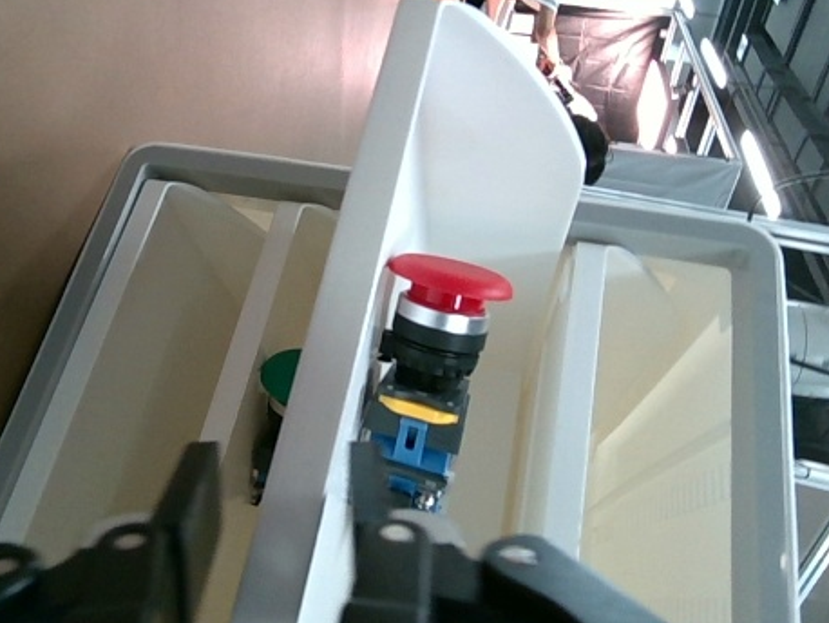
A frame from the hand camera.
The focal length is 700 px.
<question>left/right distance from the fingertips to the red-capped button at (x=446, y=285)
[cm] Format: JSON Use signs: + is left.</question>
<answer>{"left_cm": -4.4}</answer>
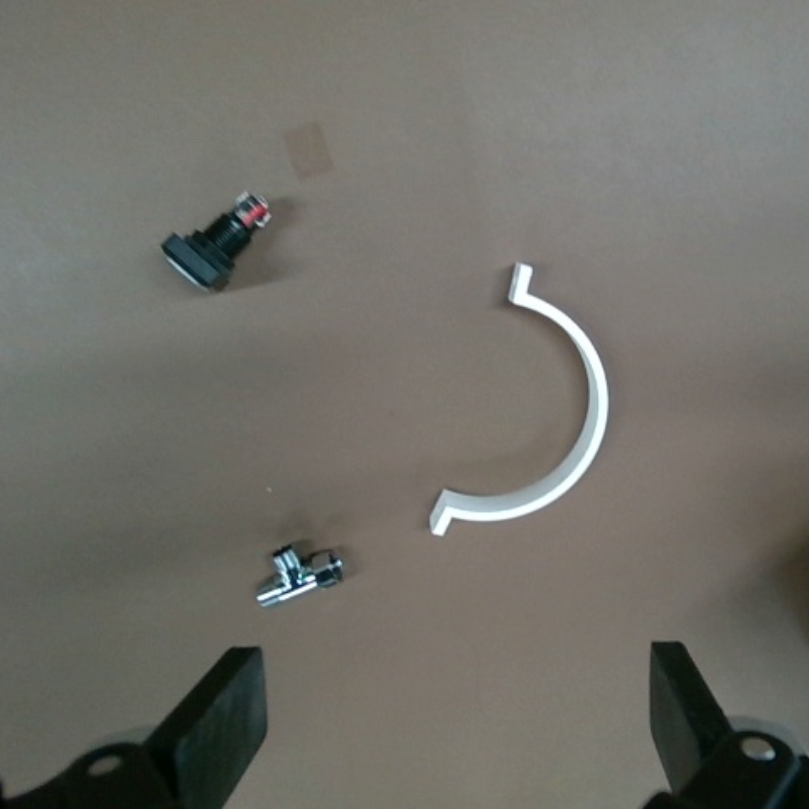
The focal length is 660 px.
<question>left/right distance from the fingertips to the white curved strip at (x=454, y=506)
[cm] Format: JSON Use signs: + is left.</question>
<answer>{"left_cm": 2.4}</answer>
